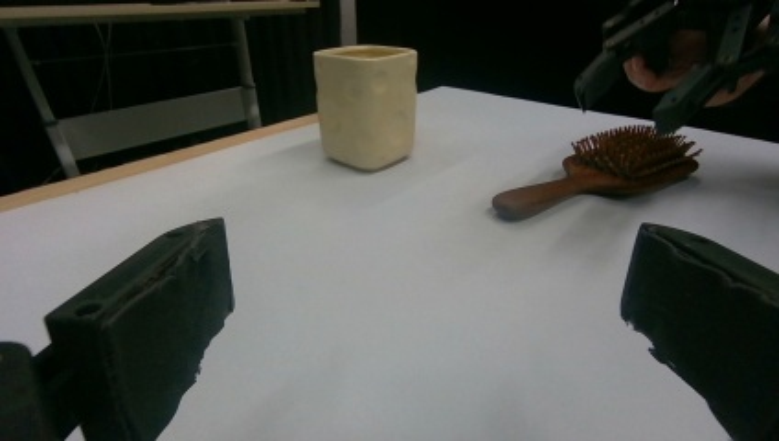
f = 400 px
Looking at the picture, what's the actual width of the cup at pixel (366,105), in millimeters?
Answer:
Approx. 100 mm
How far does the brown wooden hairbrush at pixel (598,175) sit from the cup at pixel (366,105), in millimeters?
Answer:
Approx. 222 mm
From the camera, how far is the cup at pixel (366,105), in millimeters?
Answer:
Approx. 366 mm
